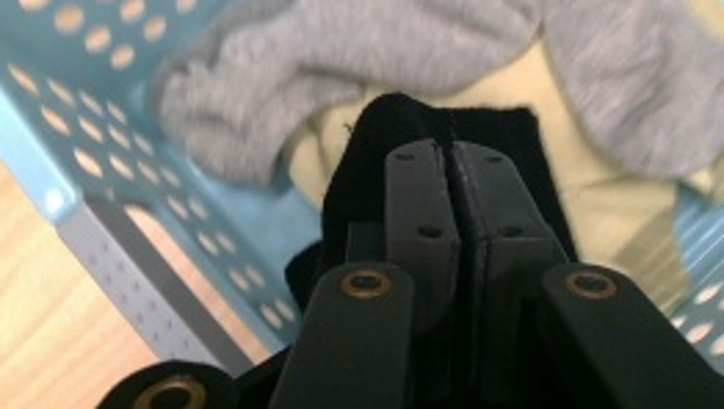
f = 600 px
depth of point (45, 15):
178 millimeters
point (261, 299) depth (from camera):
189 millimeters
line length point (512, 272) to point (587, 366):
24 millimeters
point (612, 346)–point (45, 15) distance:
179 millimeters
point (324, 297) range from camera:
75 millimeters
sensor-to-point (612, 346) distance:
64 millimeters
